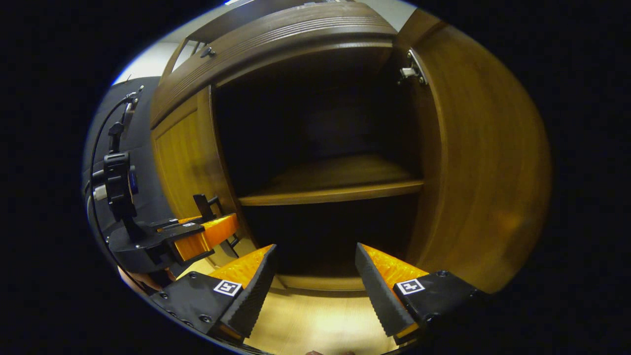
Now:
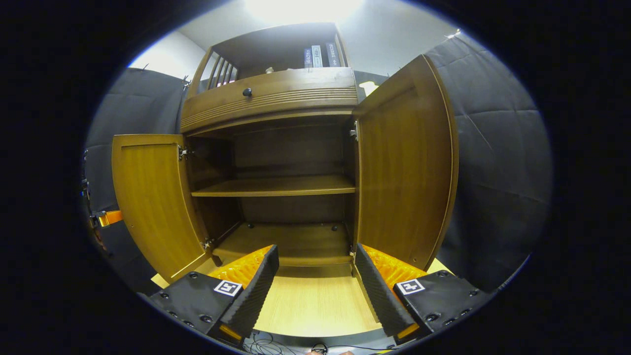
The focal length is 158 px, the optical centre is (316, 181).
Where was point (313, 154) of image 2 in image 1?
[336, 127]
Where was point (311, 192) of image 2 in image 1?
[336, 197]
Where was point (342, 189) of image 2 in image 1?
[397, 188]
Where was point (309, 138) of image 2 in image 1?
[327, 106]
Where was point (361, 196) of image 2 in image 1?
[437, 206]
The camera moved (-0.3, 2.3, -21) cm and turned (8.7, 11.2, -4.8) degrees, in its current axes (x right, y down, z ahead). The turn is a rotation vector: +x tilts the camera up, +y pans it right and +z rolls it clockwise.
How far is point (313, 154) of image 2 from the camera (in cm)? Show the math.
In image 1: (336, 127)
Lens distortion: too large to triangulate
Depth by eye: about 70.5 cm
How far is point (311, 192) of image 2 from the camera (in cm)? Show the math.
In image 1: (336, 197)
Lens distortion: small
Without the rotation = (336, 197) rotated by (-8.7, -11.2, 4.8) degrees = (303, 222)
Parallax in y = 222 - 192 = 30 px
Pixels from centre = 222 - 181 = 41 px
Depth = (focal length * move down - pixels from centre * move ahead) / parallax = (158 * 2.3 - 41 * (-21)) / 30 = (363.4 - (-861)) / 30 = 1224.4 / 30 = 40.8 cm
